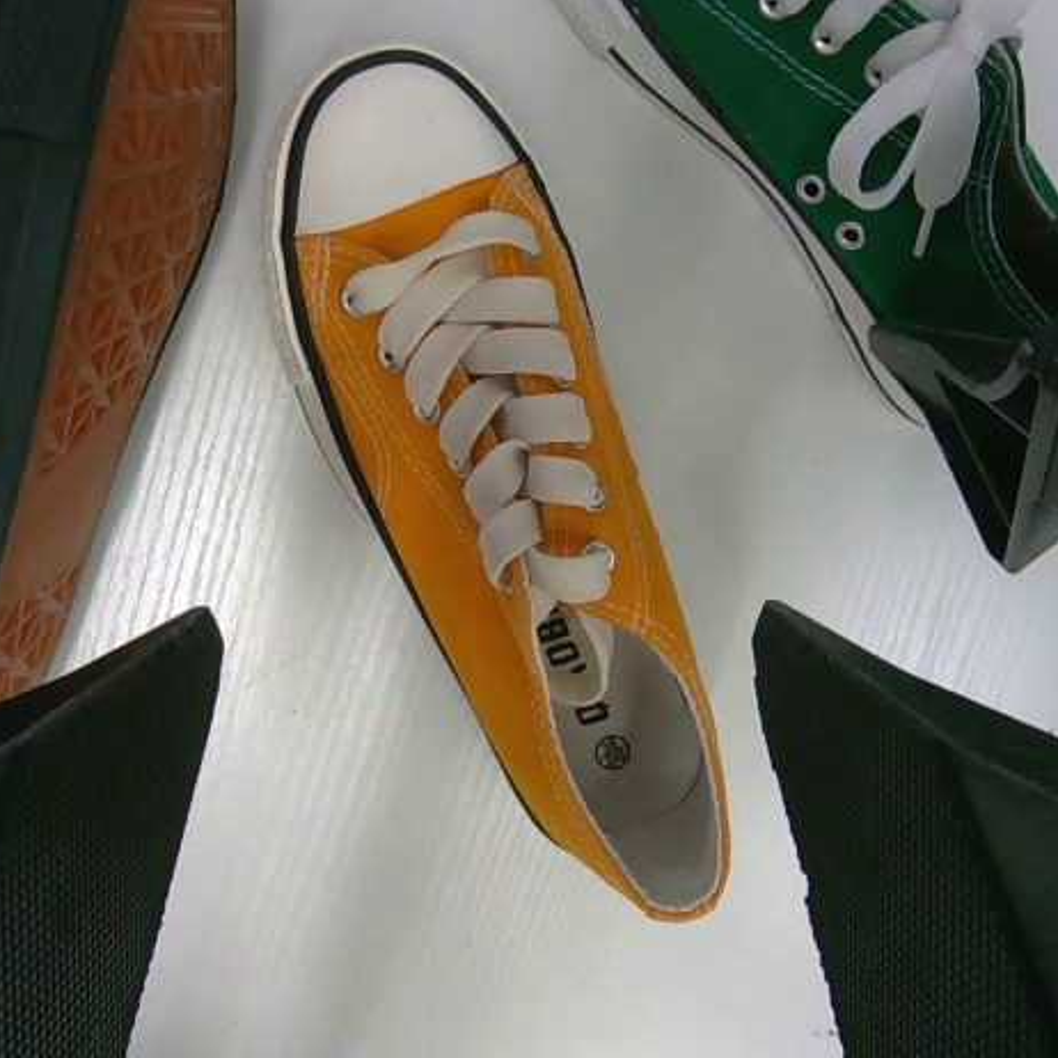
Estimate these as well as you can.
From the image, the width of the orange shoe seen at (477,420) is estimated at 0.074 m.
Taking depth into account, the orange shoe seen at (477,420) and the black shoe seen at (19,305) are 0.105 m apart.
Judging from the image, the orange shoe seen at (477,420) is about 0.227 m long.
